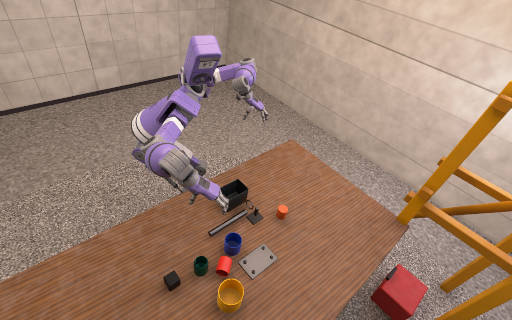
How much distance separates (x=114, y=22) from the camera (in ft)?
9.773

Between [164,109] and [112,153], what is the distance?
63.43 inches

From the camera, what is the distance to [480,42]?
2.000 metres

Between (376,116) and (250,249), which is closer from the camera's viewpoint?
(250,249)

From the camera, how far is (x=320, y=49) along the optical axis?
3000mm

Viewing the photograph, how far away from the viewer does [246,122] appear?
324.8 centimetres

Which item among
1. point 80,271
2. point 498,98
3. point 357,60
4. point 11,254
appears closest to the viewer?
point 498,98

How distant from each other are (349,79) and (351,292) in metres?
2.312

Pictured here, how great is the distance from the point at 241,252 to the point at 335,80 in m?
2.408

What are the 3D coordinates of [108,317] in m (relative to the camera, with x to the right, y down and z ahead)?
(-0.525, 0.561, 0.960)

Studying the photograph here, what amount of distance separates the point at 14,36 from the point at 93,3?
0.779m

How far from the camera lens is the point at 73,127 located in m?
2.735

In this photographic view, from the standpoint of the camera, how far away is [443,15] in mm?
2101

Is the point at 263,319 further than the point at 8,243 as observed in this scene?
No

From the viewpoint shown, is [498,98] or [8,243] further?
[8,243]

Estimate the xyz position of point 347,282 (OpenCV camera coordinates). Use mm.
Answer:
(403, 539, 1187)

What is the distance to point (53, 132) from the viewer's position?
264.0 cm

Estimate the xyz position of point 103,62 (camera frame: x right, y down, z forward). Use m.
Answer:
(-1.777, -1.136, 3.141)

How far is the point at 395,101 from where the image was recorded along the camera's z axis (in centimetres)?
260.9

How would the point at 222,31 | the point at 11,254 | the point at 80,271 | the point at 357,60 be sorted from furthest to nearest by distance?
the point at 222,31 > the point at 357,60 > the point at 11,254 > the point at 80,271

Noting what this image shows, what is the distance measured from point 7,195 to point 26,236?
1.515ft

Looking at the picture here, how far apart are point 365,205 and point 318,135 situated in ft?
5.962

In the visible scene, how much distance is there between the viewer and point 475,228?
2500 mm
